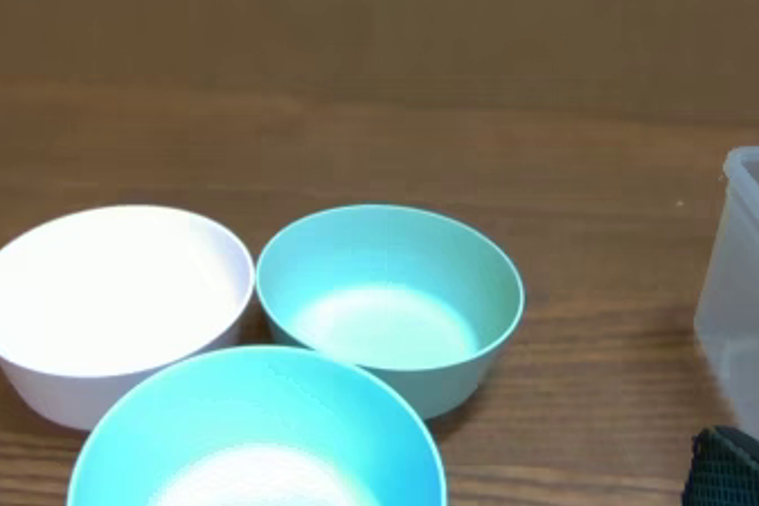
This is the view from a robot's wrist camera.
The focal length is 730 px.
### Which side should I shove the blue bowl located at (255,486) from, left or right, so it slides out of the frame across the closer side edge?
right

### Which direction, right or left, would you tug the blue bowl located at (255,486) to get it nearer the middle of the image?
right

